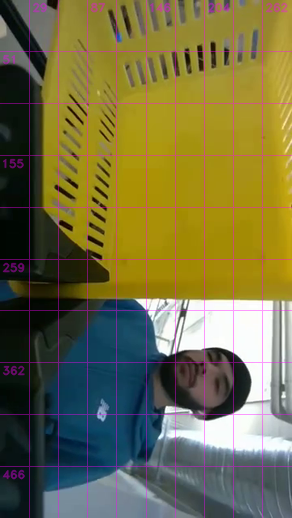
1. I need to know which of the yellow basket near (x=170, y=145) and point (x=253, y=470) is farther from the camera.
Point (x=253, y=470).
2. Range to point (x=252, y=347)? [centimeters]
269.5 cm.
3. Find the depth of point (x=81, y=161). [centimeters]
18.0 cm.
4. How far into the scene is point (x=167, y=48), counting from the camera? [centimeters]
20.9 cm.
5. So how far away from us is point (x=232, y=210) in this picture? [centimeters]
18.8 cm.
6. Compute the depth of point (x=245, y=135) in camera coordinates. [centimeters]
20.1 cm.
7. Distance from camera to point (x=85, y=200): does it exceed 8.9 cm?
Yes.
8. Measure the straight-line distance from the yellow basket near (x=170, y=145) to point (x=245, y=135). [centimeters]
5.9 cm.
